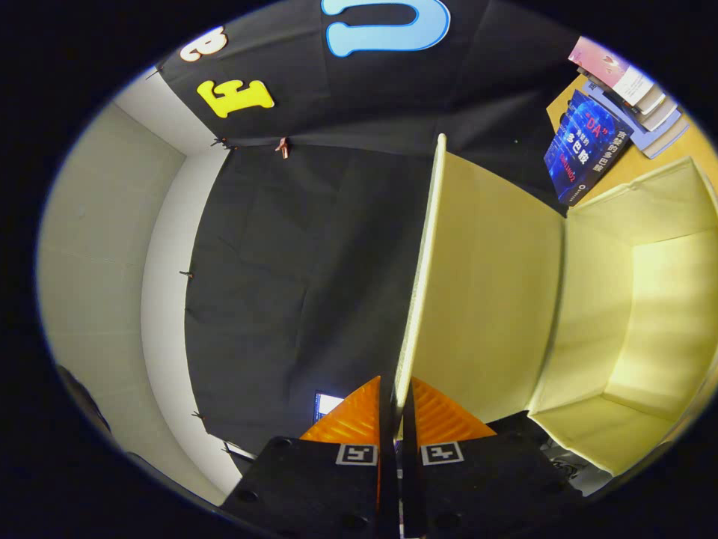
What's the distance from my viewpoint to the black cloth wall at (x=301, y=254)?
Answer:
91.0 cm
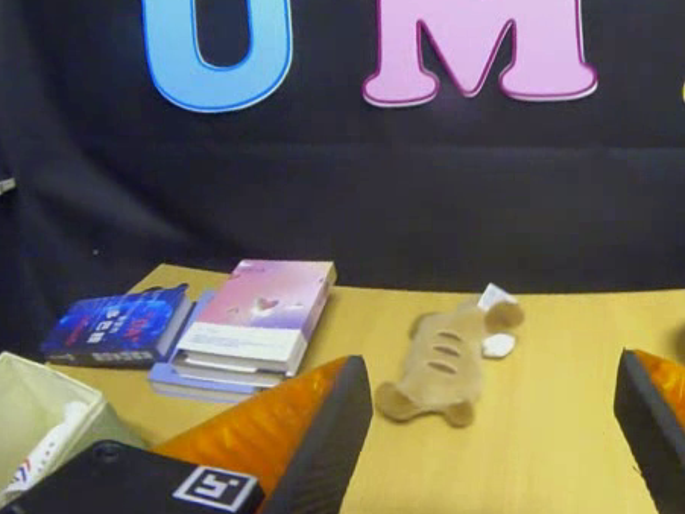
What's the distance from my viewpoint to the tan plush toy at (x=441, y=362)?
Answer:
56.6 cm
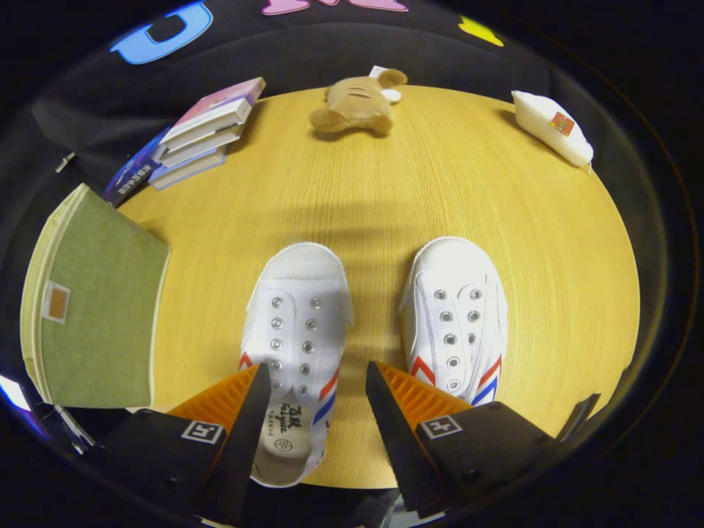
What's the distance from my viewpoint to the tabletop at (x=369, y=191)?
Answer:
26.6 cm
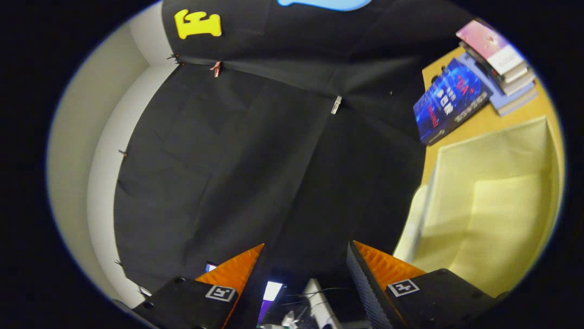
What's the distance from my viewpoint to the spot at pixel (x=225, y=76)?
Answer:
83.0 cm
